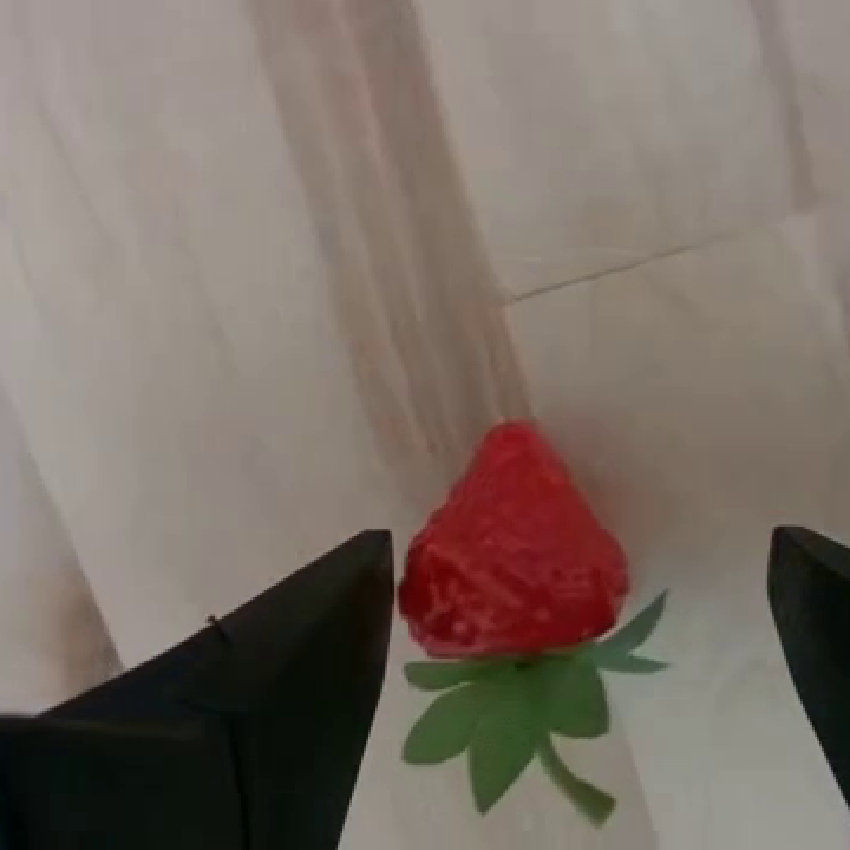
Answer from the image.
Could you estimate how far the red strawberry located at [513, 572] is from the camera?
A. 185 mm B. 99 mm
B. 99 mm
